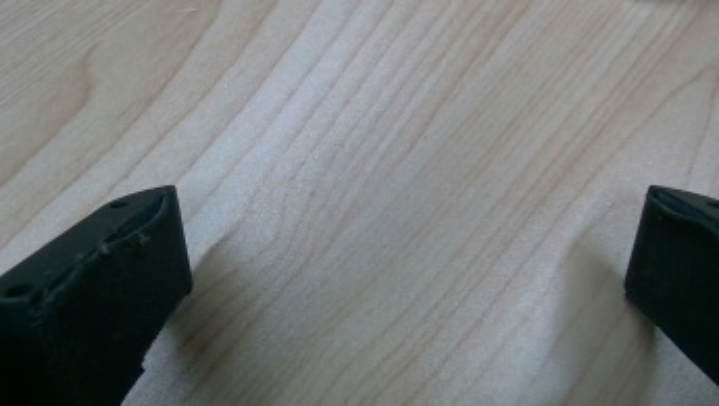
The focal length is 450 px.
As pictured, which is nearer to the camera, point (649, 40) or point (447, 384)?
point (447, 384)

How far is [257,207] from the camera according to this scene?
10.2 centimetres

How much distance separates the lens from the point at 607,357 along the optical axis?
3.40 inches

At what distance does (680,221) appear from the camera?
7.0 cm

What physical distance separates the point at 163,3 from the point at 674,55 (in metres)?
0.14

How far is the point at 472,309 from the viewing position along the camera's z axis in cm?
9.2

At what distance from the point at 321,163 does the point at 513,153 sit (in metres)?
0.04

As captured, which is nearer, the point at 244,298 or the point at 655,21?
the point at 244,298

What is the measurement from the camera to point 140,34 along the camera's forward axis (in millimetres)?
123

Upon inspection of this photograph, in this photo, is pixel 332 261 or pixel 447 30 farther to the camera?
pixel 447 30

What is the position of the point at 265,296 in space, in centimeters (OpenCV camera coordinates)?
(-1.9, 2.0, 9.4)

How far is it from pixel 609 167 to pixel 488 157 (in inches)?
1.12

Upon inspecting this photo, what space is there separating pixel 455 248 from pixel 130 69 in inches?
3.70

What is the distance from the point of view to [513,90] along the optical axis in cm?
11.3

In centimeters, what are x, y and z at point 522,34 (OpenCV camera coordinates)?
(4.4, -4.5, 12.0)

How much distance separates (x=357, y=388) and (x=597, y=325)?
50 millimetres

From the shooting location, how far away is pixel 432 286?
9.4 cm

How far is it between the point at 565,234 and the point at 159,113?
10.0 cm

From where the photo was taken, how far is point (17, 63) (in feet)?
0.39

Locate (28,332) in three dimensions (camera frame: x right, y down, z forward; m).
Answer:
(-0.038, 0.015, 0.052)

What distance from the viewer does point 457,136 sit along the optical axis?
10.8 cm
